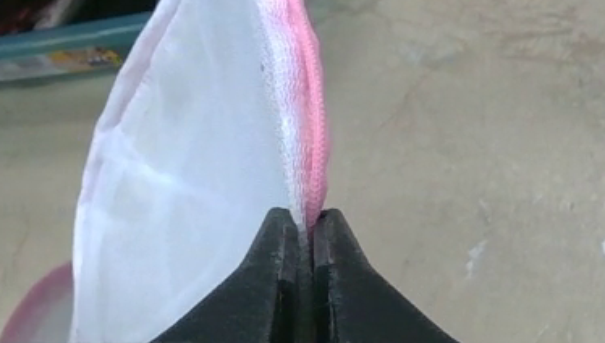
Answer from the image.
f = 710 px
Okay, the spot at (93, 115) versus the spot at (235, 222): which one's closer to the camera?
the spot at (235, 222)
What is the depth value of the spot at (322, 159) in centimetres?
roughly 13.7 centimeters
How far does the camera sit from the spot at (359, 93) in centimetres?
roughly 42.9 centimeters
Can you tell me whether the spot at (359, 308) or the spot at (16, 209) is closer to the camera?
the spot at (359, 308)
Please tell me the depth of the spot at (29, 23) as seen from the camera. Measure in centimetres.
roughly 45.9 centimeters
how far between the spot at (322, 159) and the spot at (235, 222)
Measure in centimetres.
roughly 7.6 centimeters
